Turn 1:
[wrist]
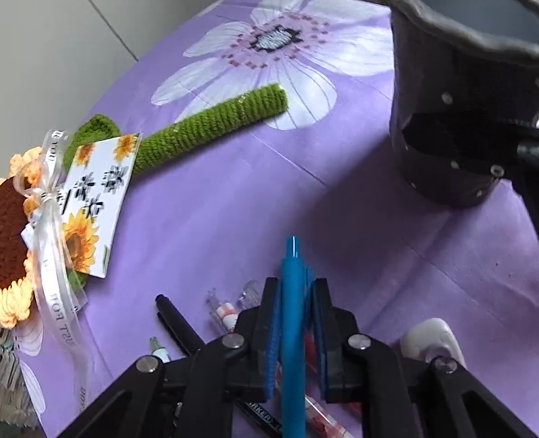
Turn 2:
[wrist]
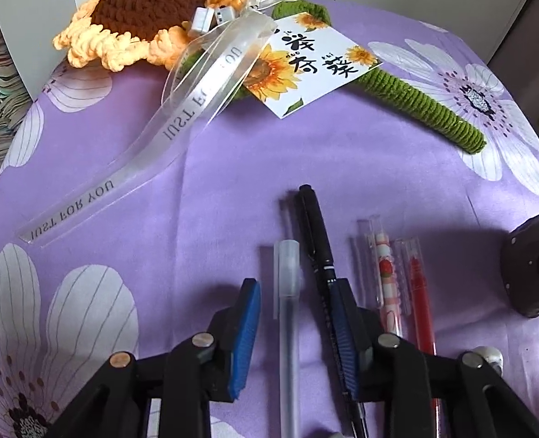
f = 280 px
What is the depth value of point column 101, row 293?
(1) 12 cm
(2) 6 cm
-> 1
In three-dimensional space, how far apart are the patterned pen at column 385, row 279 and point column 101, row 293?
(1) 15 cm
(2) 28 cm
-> 1
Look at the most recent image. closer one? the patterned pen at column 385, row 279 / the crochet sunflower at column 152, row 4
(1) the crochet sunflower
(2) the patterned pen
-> 2
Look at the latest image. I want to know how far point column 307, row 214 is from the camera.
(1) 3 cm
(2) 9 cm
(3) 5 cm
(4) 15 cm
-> 4
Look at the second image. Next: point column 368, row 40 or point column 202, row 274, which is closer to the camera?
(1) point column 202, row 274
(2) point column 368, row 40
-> 1
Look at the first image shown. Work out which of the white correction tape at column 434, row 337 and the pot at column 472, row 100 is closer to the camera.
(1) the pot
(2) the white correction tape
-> 1
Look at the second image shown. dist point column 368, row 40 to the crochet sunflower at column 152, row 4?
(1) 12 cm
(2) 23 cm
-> 2
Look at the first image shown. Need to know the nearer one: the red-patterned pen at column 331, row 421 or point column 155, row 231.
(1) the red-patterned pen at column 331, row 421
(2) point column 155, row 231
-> 1
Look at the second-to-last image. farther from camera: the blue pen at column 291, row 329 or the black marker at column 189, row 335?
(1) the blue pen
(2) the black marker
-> 2
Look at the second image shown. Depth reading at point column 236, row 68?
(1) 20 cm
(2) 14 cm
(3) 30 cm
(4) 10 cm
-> 2
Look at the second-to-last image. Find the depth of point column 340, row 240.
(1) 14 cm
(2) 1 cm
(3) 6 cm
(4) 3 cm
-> 1
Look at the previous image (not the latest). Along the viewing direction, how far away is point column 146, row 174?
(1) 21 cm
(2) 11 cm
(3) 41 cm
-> 1
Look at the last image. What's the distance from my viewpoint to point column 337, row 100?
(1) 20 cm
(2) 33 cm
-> 1
